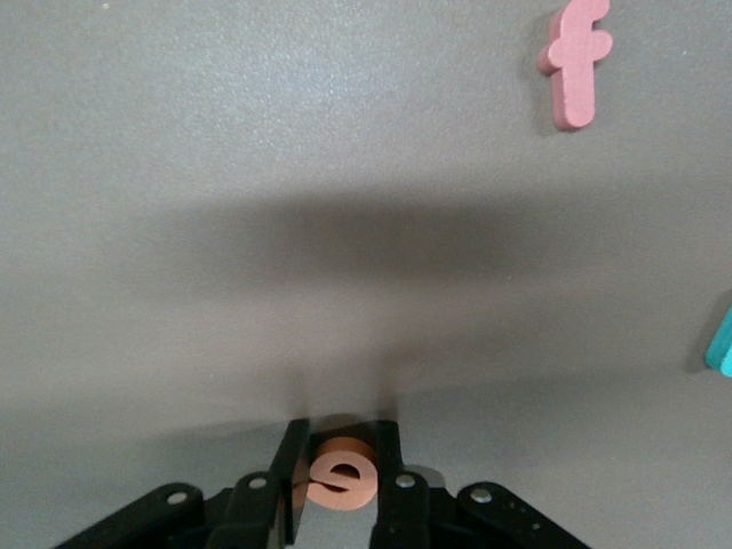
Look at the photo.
Operator: What's the depth to pixel 583,56? Measure in centimetres.
Robot: 11.8
Operator: So how far away from us is pixel 100,410 in this picture? Measure in centimetres.
Robot: 15.0
Operator: How far would I have to move to get from pixel 583,56 to pixel 101,352 in a straight line? Measure in centimetres.
Robot: 17.0
